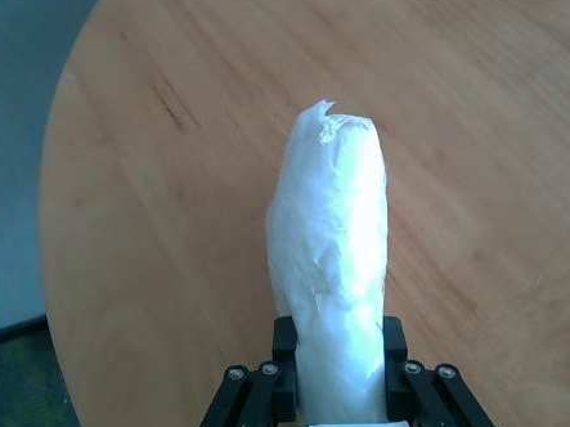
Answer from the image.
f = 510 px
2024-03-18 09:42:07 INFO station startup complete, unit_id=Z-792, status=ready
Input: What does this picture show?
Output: A black two-fingered gripper holds a long object wrapped in white, shiny material above a rounded wooden tabletop.
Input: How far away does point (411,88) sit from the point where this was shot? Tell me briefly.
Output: Maybe 10.1in.
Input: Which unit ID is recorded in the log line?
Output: The recorded unit ID is Z-792.
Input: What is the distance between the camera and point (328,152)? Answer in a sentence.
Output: The camera is 7.2in from point (328,152).
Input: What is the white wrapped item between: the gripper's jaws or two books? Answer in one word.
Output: Jaws
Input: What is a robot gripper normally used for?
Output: Grasping and holding objects
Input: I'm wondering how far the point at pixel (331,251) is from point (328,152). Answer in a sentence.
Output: They're about 1.5in apart.
